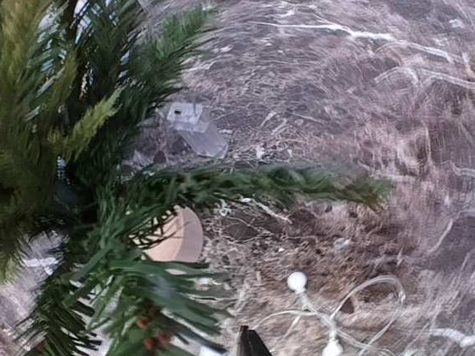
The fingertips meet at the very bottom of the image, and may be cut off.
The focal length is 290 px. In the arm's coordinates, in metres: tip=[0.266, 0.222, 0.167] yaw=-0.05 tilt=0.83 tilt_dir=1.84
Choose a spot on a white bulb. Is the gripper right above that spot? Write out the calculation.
White bulb: pixel (296, 281)
Where the gripper would land: (260, 312)
Gap right in the picture ~ 0.034 m
Gap up in the picture ~ 0.027 m
Picture right, in the arm's axes = (cos(yaw), sin(yaw)) = (cos(-0.05), sin(-0.05)) = (0.999, -0.050)
Picture up, in the arm's axes = (-sin(yaw), cos(yaw)) = (0.050, 0.999)
Move = gap right * picture right + gap up * picture up = 0.034 * (0.999, -0.050) + 0.027 * (0.050, 0.999) = (0.035, 0.025) m
Goal = tip + move = (0.266, 0.222) + (0.035, 0.025) = (0.301, 0.247) m
Distance to move = sqrt(0.035**2 + 0.025**2) = 0.043 m
Lined up (within 0.02 m)? 0.043 >= 0.02, so no
